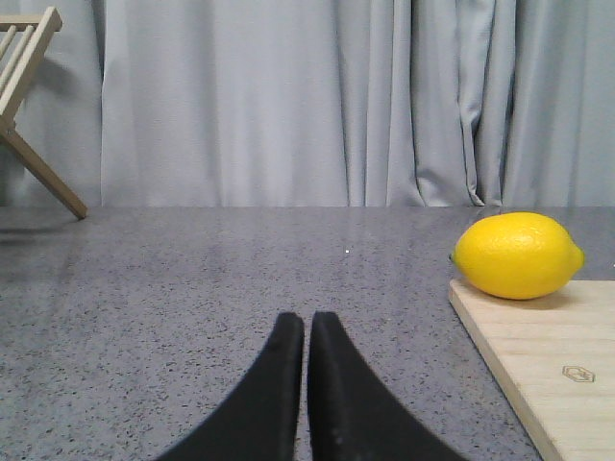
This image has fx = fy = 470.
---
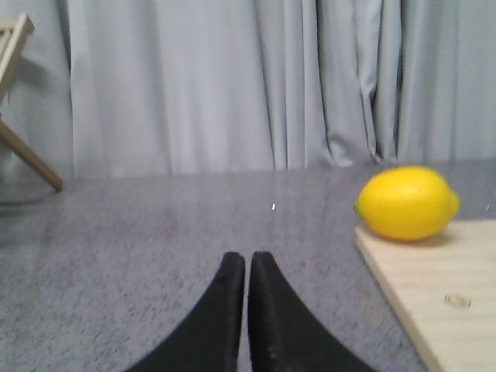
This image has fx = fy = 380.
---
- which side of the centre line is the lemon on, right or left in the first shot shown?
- Right.
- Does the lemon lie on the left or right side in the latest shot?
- Right.
